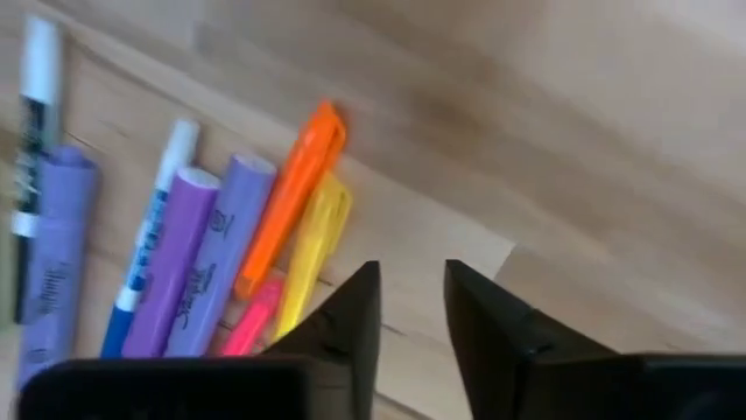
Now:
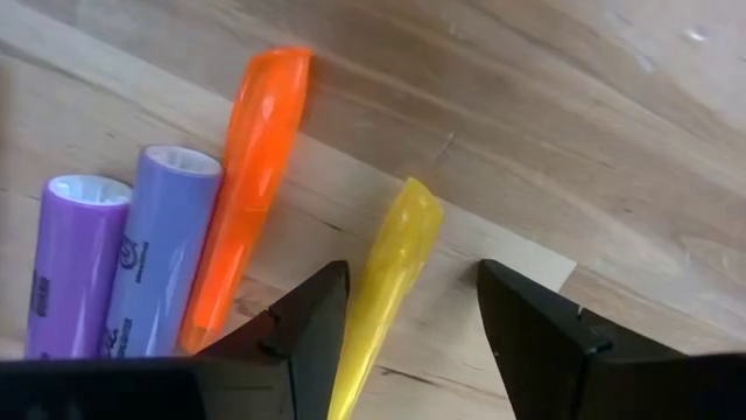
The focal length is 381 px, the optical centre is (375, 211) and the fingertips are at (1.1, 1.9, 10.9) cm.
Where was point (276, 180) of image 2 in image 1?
[312, 184]
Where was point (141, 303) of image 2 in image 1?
[221, 255]
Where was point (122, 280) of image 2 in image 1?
[211, 238]
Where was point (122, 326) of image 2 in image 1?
[209, 267]
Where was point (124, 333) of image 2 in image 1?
[209, 272]
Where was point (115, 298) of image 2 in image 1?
[202, 249]
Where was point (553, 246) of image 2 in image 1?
[498, 231]
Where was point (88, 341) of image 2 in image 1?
[181, 275]
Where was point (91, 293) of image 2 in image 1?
[189, 244]
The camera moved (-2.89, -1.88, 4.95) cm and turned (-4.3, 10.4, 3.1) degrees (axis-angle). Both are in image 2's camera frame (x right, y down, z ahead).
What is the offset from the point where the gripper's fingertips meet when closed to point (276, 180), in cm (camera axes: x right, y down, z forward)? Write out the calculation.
Match in image 1: (312, 184)
Lens distortion: small
With the camera's turn undone = (312, 184) rotated by (4.3, -10.4, -3.1) degrees = (235, 159)
Shift in x = 235 - 276 = -41 px
Pixels from centre = 235 - 375 = -140 px
Depth = (focal length * move right - pixels from centre * move ahead) / shift = (381 * (-2.89) - (-140) * 4.95) / (-41) = (-1101.09 - (-693)) / (-41) = -408.09 / (-41) = 10.0 cm
Right of the camera = (x - centre x) * depth / focal length = (276 - 375) * 10.0 / 381 = -2.6 cm
Down from the camera = (y - centre y) * depth / focal length = (180 - 211) * 10.0 / 381 = -0.8 cm
From the fingertips = (right, down, depth) - fingertips = (-2.6, -0.8, 10.0) - (1.1, 1.9, 10.9) = (-3.7, -2.7, -0.9) cm
If I closed now, would that point be between the fingertips? no
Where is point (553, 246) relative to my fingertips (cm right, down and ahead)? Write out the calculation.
Match in image 1: (498, 231)
Lens distortion: small
With the camera's turn undone = (498, 231) rotated by (4.3, -10.4, -3.1) degrees = (425, 198)
Shift in x = 425 - 553 = -128 px
Pixels from centre = 425 - 375 = 50 px
Depth = (focal length * move right - pixels from centre * move ahead) / shift = (381 * (-2.89) - 50 * 4.95) / (-128) = (-1101.09 - 247.5) / (-128) = -1348.59 / (-128) = 10.5 cm
Right of the camera = (x - centre x) * depth / focal length = (553 - 375) * 10.5 / 381 = 4.9 cm
Down from the camera = (y - centre y) * depth / focal length = (246 - 211) * 10.5 / 381 = 1.0 cm
From the fingertips = (right, down, depth) - fingertips = (4.9, 1.0, 10.5) - (1.1, 1.9, 10.9) = (3.8, -0.9, -0.4) cm
If I closed now, would that point be between the fingertips? maybe
